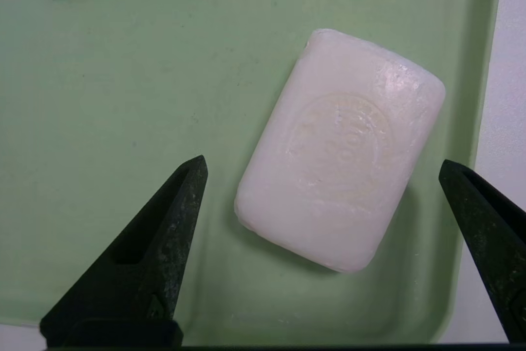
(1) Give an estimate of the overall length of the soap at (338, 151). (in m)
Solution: 0.084 meters
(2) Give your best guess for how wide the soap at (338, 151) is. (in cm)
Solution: 5.8 centimeters
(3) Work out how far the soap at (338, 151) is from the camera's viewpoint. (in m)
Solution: 0.118 meters
